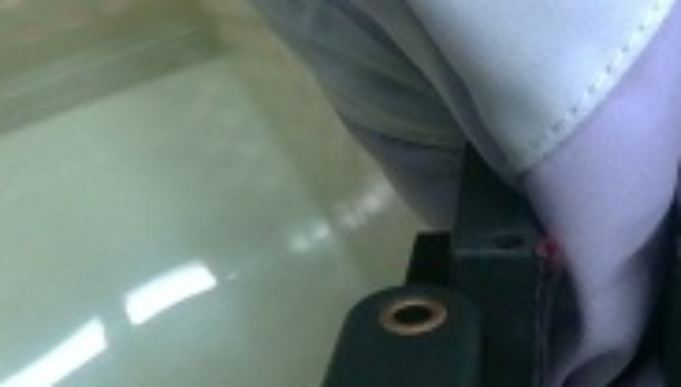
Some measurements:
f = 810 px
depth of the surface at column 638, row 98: 7.2 cm
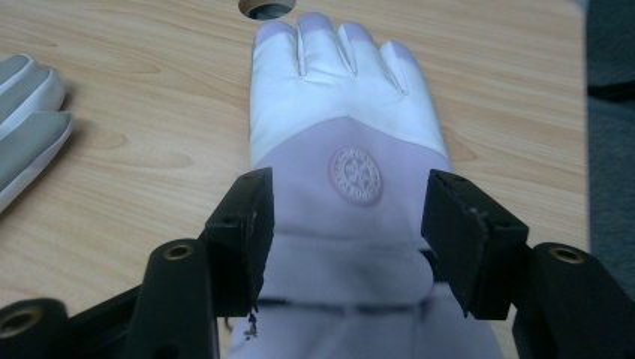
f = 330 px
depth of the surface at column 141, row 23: 27.4 cm
